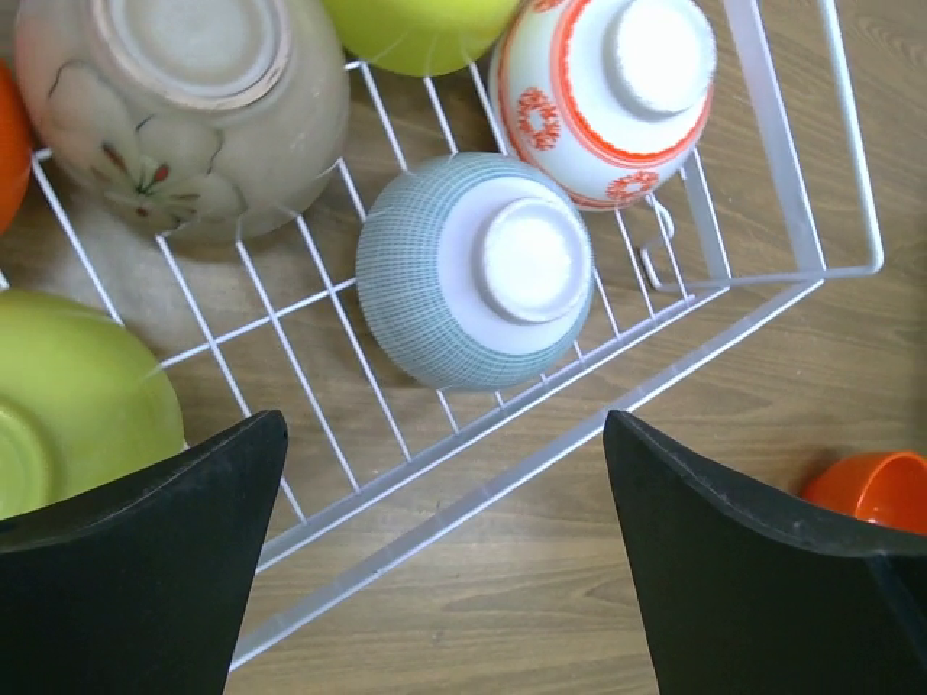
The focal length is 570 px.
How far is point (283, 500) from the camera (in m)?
0.279
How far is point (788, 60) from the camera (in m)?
0.421
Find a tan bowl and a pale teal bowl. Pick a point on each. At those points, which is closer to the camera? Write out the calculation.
Tan bowl: at (190, 102), depth ≈ 16.4 cm
Pale teal bowl: at (471, 277), depth ≈ 21.2 cm
Comparison: 16.4 < 21.2
Answer: tan bowl
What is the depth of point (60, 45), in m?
0.160
